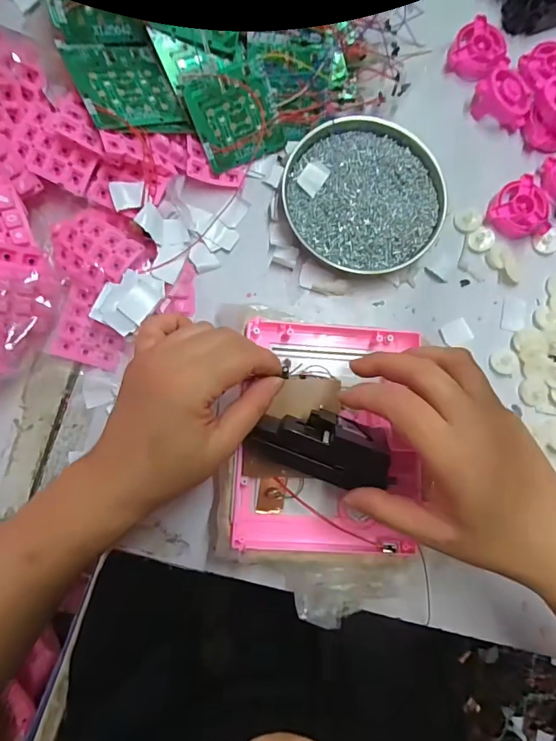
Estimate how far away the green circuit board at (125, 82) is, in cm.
32.4
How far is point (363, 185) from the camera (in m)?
0.353
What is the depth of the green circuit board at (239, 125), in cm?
34.8
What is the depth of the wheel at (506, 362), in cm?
36.3
